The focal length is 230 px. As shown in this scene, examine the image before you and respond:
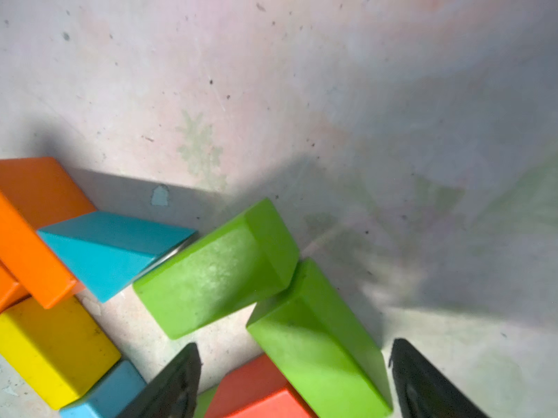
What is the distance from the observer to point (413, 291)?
104 mm

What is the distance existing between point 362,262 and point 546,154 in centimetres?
7.5

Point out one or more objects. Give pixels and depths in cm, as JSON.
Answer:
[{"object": "green brick", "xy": [315, 348], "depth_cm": 8.9}]

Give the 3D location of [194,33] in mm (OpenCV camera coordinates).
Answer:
(-34, -65, 97)

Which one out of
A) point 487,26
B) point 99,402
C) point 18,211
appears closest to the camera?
point 487,26

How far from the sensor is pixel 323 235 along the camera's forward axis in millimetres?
107

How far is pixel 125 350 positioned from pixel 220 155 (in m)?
0.14

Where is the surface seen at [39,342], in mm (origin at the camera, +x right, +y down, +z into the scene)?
(-130, 68, 132)

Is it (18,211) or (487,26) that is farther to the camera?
(18,211)

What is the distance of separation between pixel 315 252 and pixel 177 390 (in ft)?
0.23

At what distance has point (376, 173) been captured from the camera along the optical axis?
0.312 ft

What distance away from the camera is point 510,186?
8.5 centimetres

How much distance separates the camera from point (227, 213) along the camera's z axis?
0.11 metres

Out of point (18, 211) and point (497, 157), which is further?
point (18, 211)

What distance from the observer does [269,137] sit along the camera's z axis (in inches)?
3.97

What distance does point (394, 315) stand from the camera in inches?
4.31

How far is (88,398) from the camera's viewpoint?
0.14 metres

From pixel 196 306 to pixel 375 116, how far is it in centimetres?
9.9
